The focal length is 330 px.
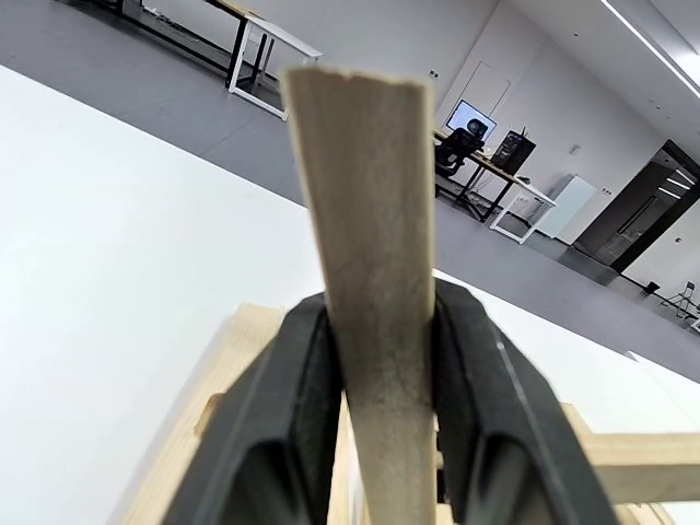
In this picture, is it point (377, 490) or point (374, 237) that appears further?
point (377, 490)

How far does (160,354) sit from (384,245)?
24.5 cm

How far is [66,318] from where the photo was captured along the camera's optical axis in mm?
233

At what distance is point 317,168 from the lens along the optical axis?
0.200ft

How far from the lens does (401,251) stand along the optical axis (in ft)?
0.21

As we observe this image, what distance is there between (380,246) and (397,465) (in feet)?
0.20

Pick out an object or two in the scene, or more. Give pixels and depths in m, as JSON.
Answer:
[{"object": "wooden leg", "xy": [361, 273], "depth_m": 0.067}]

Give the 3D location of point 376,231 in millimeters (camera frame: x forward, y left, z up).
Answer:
(64, -3, 9)

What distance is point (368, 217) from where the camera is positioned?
0.06 m

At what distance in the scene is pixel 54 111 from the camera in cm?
39.9

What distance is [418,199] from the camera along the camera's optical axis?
63 mm

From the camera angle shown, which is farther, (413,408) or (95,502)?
(95,502)

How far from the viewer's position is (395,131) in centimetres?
5.9

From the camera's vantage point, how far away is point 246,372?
2.46 inches

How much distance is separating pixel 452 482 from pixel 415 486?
3.4 cm

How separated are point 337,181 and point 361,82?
17 mm

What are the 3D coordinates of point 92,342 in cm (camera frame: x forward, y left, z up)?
(22.9, 18.7, -4.4)

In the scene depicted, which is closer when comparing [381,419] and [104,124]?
[381,419]
